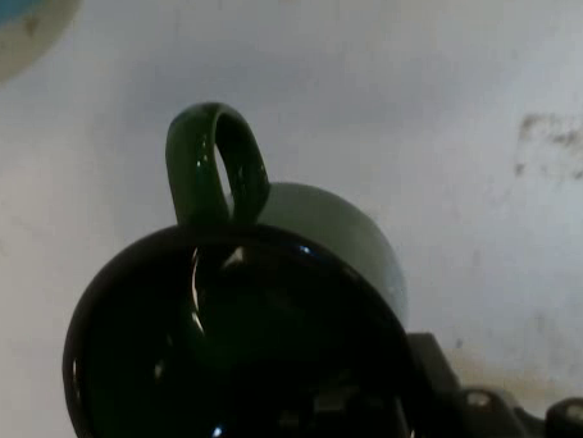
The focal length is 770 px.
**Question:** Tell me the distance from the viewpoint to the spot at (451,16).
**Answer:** 31.5 centimeters

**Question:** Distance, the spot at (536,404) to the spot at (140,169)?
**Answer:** 19.0 centimeters

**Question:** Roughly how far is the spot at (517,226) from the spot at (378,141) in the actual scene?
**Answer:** 6.4 centimeters

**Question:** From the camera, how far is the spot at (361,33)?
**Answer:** 32.2 centimeters

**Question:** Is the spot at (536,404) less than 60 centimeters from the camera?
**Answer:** yes

